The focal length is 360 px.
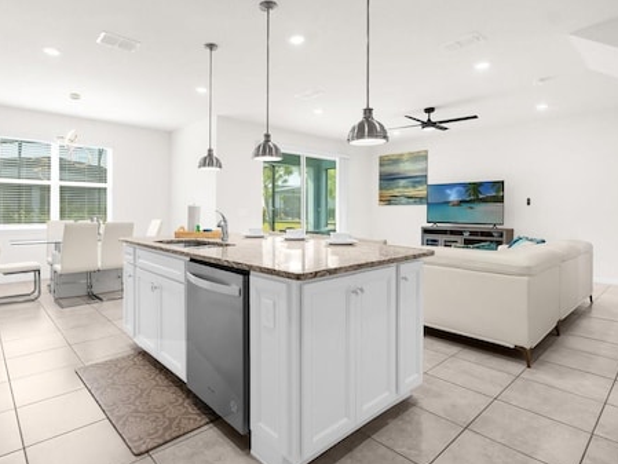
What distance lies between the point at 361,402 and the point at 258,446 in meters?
0.54

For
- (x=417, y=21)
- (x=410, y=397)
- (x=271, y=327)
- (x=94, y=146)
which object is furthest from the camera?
(x=94, y=146)

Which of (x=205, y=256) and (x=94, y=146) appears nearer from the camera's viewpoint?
(x=205, y=256)

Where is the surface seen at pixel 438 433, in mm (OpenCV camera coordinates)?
(657, 1040, 2038)

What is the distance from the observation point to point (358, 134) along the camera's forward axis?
7.86 feet

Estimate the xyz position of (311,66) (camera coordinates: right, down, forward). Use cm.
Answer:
(1, -185, 399)

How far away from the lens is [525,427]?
213cm

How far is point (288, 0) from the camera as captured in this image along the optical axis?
8.71 feet

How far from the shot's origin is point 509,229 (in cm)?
689

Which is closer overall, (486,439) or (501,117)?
(486,439)

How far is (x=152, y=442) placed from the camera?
5.92ft

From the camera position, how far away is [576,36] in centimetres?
334

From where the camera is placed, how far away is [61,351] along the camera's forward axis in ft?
9.30

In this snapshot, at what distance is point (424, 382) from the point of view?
2618 millimetres

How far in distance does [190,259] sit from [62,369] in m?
1.45

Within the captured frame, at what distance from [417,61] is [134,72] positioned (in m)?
3.15

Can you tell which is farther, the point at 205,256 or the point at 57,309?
the point at 57,309

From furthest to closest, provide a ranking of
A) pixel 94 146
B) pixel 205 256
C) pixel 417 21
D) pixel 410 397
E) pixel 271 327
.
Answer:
pixel 94 146 > pixel 417 21 > pixel 410 397 > pixel 205 256 > pixel 271 327

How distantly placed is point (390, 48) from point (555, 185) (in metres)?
4.61

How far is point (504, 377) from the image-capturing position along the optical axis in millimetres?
2718

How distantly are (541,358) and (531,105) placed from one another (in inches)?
165

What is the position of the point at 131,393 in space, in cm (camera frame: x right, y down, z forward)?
(-114, 102, 226)

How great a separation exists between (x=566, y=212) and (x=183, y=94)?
6411 millimetres
